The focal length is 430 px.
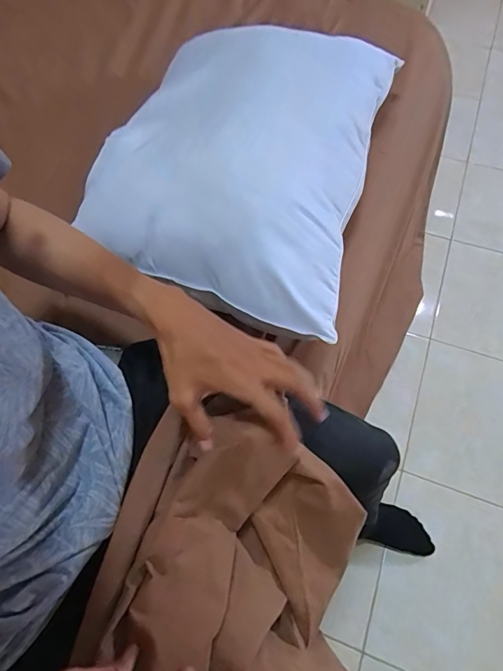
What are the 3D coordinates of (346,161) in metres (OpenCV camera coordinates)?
(0.143, -0.262, 0.644)

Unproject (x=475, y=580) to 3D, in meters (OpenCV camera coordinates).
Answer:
(0.501, 0.550, 0.960)

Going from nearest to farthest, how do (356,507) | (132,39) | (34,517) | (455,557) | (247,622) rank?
(34,517) < (247,622) < (356,507) < (455,557) < (132,39)

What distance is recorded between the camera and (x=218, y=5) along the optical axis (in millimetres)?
1155

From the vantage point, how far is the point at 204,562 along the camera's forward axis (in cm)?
45.7

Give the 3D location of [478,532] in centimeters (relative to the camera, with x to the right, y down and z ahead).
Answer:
(53.5, 46.4, 100.9)

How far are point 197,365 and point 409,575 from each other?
856 mm

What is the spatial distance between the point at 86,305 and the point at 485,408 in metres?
1.043

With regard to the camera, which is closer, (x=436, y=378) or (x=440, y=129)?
(x=440, y=129)

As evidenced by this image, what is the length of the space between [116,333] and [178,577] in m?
0.396

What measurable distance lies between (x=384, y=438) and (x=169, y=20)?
1.185m

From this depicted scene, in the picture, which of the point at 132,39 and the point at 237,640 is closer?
the point at 237,640

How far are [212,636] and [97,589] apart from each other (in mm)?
125

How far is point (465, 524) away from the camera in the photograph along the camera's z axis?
1.019m

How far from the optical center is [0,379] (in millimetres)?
343

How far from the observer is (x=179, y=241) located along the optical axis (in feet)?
1.969

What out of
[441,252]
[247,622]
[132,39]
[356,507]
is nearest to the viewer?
[247,622]

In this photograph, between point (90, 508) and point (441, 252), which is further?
point (441, 252)

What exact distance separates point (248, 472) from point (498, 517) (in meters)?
0.865

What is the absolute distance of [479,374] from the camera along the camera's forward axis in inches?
47.59

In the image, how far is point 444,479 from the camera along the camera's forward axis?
1069mm

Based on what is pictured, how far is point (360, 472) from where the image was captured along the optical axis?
562mm

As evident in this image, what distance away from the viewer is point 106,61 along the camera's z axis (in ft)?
3.617
